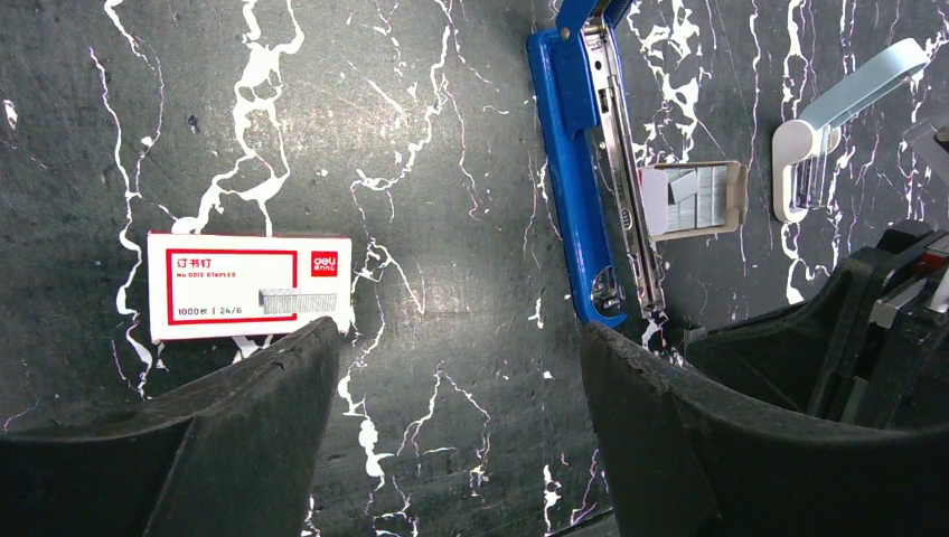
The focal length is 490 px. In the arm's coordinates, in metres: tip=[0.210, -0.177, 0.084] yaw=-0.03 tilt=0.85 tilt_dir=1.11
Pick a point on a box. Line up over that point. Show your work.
Box: at (235, 285)
Spot straight below the gripper: (390, 294)
Offset right in the picture ≈ -0.061 m
Offset up in the picture ≈ 0.010 m
Picture right, in the arm's axes = (cos(yaw), sin(yaw)) = (cos(-0.03), sin(-0.03)) = (1.000, -0.030)
Picture up, in the arm's axes = (-sin(yaw), cos(yaw)) = (0.030, 1.000)
Move = offset right × picture right + offset up × picture up = -0.061 × (1.000, -0.030) + 0.010 × (0.030, 1.000) = (-0.061, 0.012) m
Goal = tip + move = (0.210, -0.177) + (-0.061, 0.012) = (0.149, -0.165) m
Distance to move = √((-0.061)² + 0.012²) = 0.062 m
Lined up before moving (within 0.02 m)? 0.062 ≥ 0.02, so no
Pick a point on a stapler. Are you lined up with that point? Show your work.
Stapler: at (571, 49)
Spot straight below the gripper: (390, 294)
Offset right in the picture ≈ 0.076 m
Offset up in the picture ≈ 0.107 m
Picture right, in the arm's axes = (cos(yaw), sin(yaw)) = (cos(-0.03), sin(-0.03)) = (1.000, -0.030)
Picture up, in the arm's axes = (-sin(yaw), cos(yaw)) = (0.030, 1.000)
Move = offset right × picture right + offset up × picture up = 0.076 × (1.000, -0.030) + 0.107 × (0.030, 1.000) = (0.079, 0.105) m
Goal = tip + move = (0.210, -0.177) + (0.079, 0.105) = (0.289, -0.072) m
Distance to move = √(0.079² + 0.105²) = 0.131 m
Lined up (within 0.02 m)? 0.131 ≥ 0.02, so no
